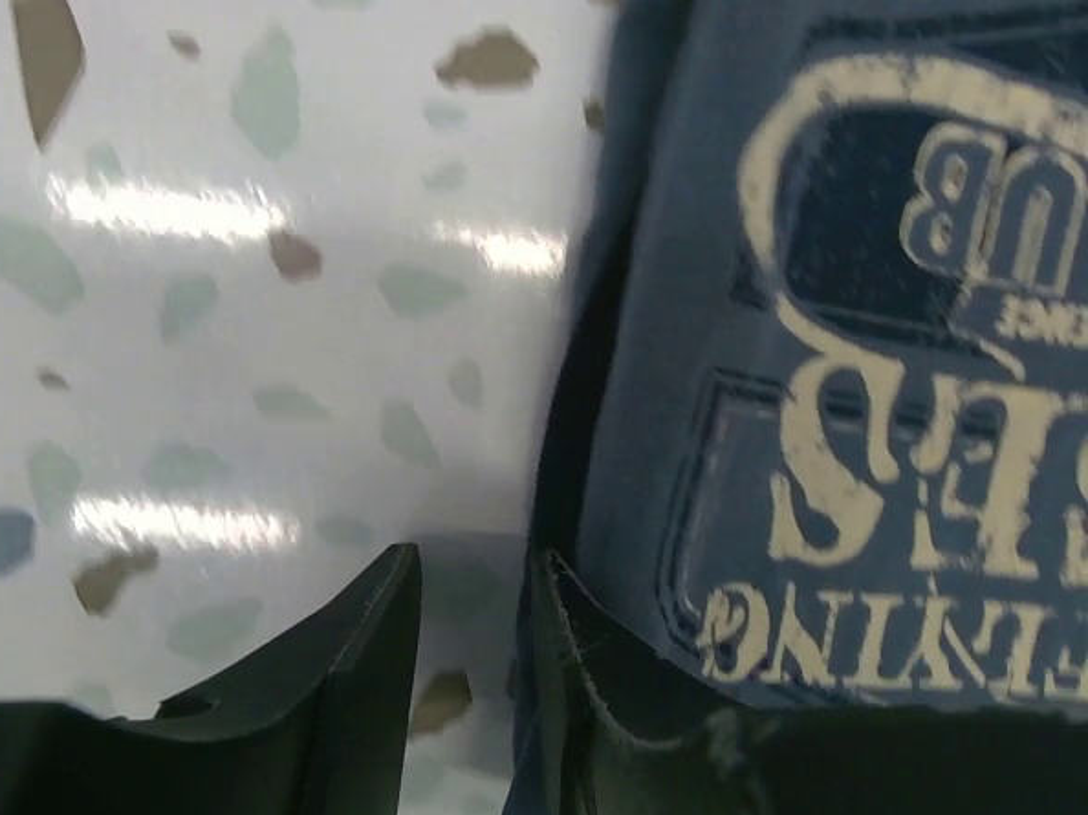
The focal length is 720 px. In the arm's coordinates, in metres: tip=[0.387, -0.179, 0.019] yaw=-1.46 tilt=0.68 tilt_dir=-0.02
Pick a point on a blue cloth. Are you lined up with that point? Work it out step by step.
Blue cloth: pixel (834, 504)
Spot straight below the gripper: (472, 555)
Gap right in the image ~ 0.065 m
Gap up in the image ~ 0.017 m
Image right, in the arm's axes = (cos(yaw), sin(yaw)) = (cos(-1.46), sin(-1.46)) = (0.111, -0.994)
Image up, in the arm's axes = (-sin(yaw), cos(yaw)) = (0.994, 0.111)
Move = gap right * image right + gap up * image up = 0.065 * (0.111, -0.994) + 0.017 * (0.994, 0.111) = (0.024, -0.063) m
Goal = tip + move = (0.387, -0.179) + (0.024, -0.063) = (0.411, -0.242) m
Distance to move = sqrt(0.024**2 + (-0.063)**2) = 0.067 m
Lined up (within 0.02 m)? 0.067 >= 0.02, so no
